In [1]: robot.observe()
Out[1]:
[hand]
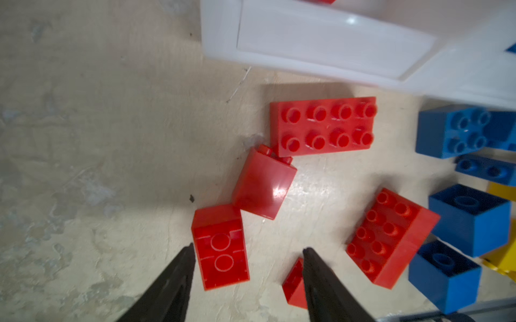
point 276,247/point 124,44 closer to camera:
point 124,44
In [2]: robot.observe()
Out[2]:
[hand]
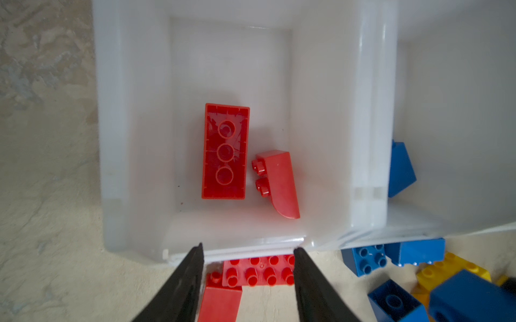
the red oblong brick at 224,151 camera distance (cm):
13.5
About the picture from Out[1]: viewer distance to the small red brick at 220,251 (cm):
11.9
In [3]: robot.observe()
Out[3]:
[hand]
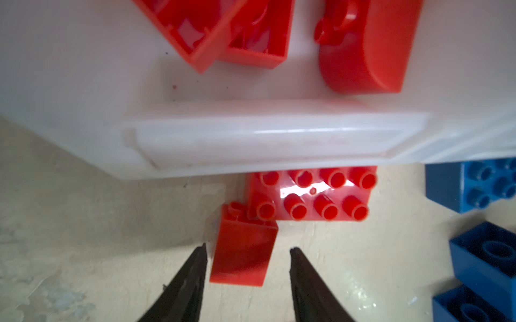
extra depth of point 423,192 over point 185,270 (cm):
4.6
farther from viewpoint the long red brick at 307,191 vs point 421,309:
point 421,309
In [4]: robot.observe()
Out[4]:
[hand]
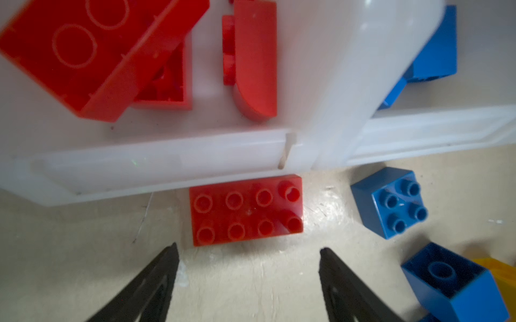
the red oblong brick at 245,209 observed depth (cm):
10.4
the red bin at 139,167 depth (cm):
7.0
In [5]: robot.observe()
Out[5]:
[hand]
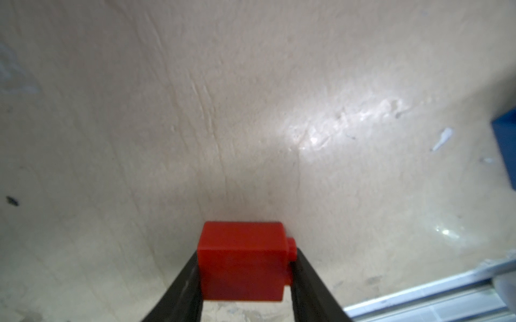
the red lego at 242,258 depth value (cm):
7.6
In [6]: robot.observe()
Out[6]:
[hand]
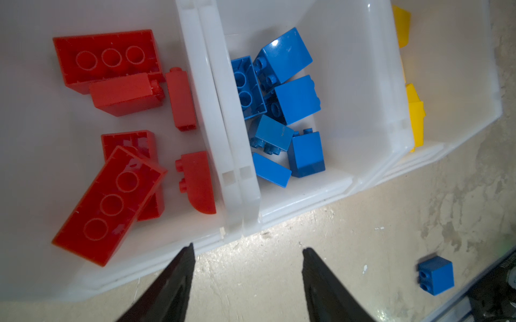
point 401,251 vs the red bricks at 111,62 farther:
point 401,251
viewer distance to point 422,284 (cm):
24.0
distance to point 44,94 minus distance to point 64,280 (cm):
3.6
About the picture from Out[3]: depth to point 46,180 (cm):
9.4
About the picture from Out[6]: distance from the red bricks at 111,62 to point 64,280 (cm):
13.9
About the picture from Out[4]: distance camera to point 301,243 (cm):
12.8
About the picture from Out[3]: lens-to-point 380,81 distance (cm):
6.4
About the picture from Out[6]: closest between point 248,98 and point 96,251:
point 96,251
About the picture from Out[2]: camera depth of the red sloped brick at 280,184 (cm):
13.1
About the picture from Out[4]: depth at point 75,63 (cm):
6.1
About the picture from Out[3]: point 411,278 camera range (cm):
14.0
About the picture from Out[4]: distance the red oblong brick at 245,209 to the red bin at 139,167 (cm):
5.8
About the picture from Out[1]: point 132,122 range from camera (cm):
11.4
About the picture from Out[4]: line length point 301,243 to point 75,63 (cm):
14.6
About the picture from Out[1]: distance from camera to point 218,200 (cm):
13.4
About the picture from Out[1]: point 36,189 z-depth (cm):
11.4
